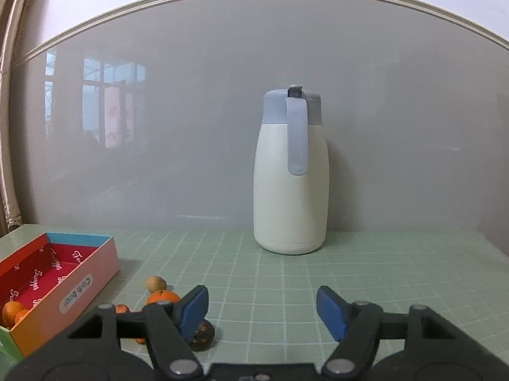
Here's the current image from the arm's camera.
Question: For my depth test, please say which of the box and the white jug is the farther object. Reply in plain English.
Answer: Farther: the white jug

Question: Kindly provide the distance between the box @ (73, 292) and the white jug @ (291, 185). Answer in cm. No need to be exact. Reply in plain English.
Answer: Roughly 35 cm.

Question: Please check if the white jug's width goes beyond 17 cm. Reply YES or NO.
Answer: NO

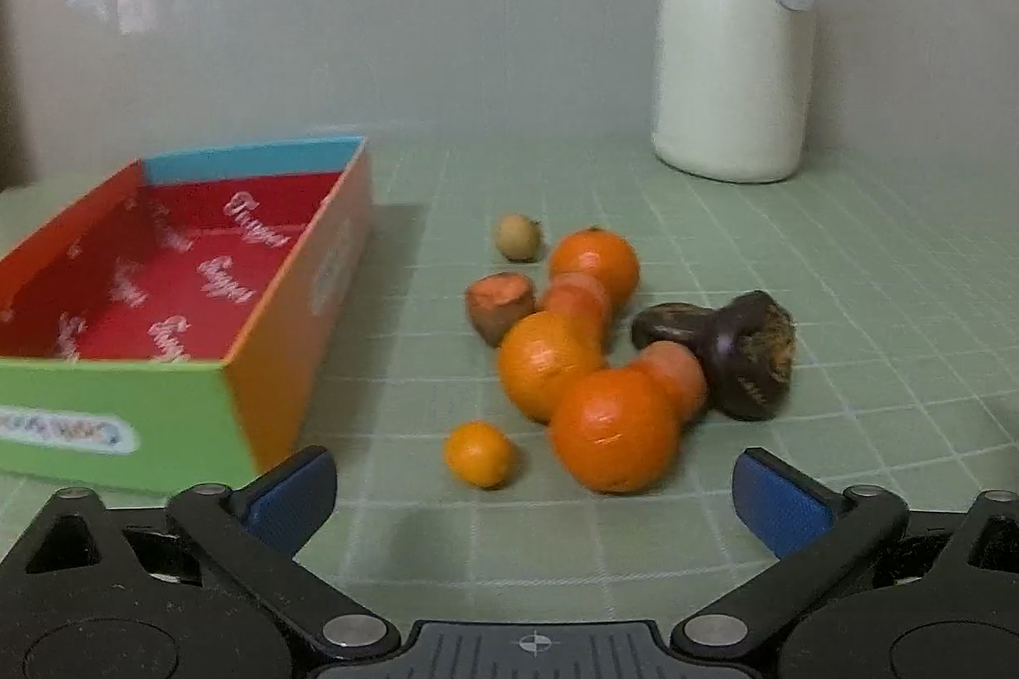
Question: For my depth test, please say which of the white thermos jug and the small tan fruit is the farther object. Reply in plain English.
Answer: Farther: the white thermos jug

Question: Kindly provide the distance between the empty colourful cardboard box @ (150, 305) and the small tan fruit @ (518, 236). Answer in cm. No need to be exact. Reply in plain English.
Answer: Roughly 21 cm.

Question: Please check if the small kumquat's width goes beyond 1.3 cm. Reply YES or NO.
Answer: YES

